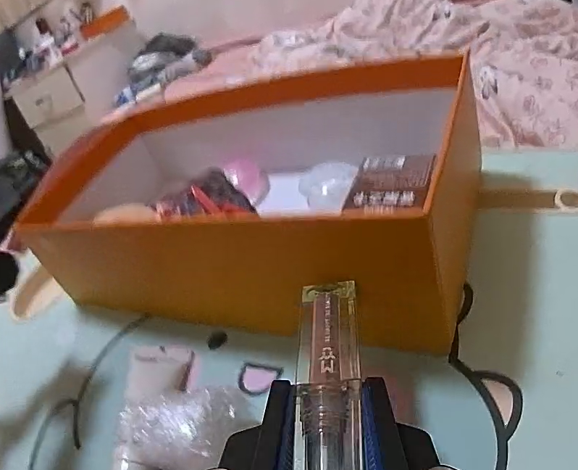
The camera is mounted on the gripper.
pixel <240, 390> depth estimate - 6.8 in.
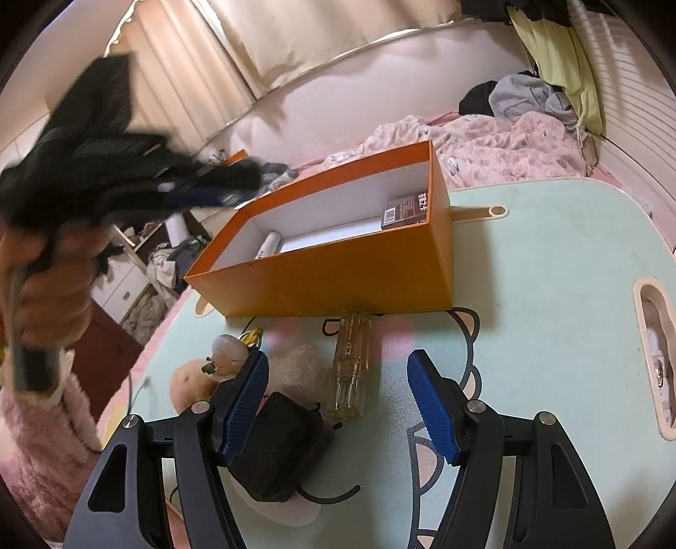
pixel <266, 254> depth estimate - 11.9 in.
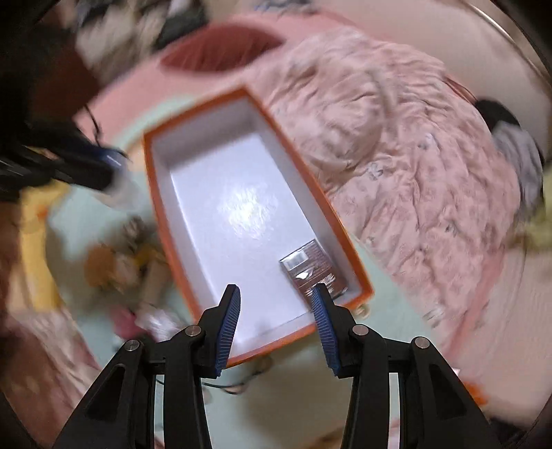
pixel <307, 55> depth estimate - 20.4 in.
